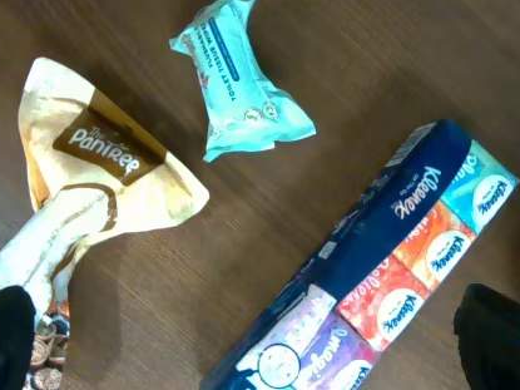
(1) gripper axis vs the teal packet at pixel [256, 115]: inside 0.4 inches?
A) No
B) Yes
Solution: A
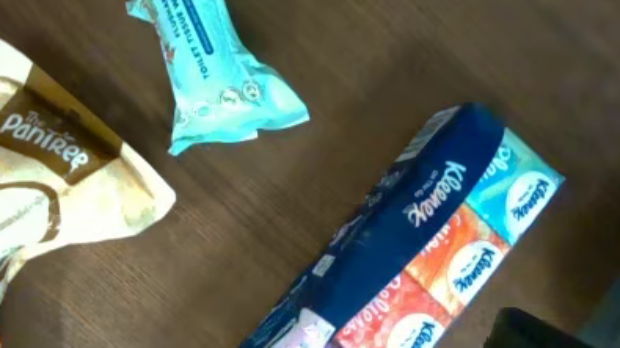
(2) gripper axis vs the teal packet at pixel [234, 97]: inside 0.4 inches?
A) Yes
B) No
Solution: B
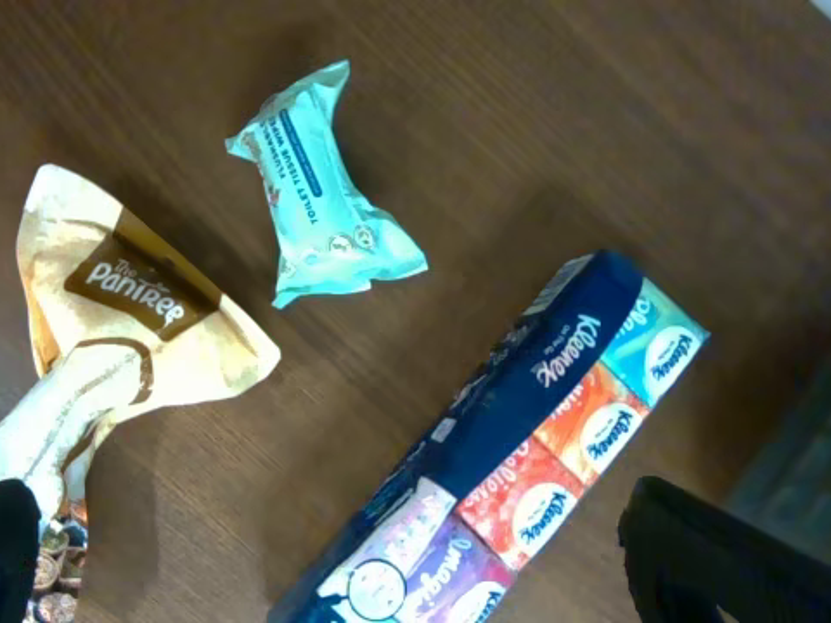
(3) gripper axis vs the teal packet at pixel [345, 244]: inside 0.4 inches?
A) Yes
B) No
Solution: B
